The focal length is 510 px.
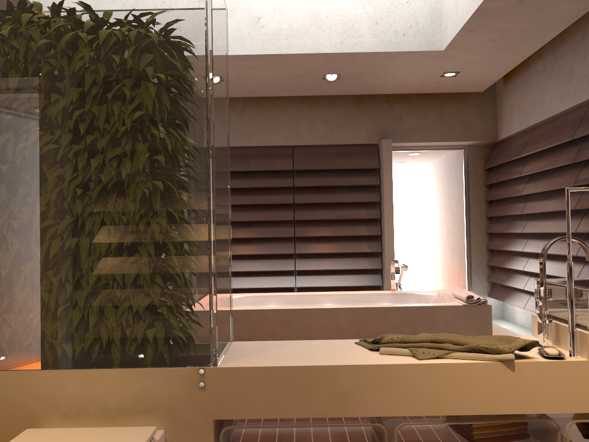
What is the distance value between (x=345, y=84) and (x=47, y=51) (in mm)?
4035

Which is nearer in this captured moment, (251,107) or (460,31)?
(460,31)

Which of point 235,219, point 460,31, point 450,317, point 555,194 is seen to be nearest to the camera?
point 450,317

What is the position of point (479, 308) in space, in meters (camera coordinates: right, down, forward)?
(1.20, 0.57, 3.32)

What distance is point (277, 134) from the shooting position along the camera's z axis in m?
5.85

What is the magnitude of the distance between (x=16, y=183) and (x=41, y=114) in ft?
0.71

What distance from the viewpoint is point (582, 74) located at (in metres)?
4.09

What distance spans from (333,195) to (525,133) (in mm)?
2101

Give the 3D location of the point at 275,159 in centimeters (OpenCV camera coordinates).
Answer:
(-21, -70, 583)

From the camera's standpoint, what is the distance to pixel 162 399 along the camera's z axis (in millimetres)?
1476

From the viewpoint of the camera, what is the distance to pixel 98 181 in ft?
4.89

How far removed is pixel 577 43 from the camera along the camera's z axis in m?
4.15

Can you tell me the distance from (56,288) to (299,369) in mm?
745

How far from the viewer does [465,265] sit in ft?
20.0

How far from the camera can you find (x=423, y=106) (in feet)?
19.2

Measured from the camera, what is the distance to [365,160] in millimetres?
5809

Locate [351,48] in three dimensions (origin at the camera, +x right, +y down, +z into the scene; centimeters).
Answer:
(48, -145, 429)

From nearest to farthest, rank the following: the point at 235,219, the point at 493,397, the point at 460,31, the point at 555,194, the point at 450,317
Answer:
1. the point at 493,397
2. the point at 450,317
3. the point at 460,31
4. the point at 555,194
5. the point at 235,219

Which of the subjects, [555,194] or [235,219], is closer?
[555,194]

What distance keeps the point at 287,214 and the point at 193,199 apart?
14.1 ft

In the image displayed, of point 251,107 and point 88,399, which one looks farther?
point 251,107

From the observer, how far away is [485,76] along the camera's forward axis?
16.6 feet

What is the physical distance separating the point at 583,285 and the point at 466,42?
2.87 metres
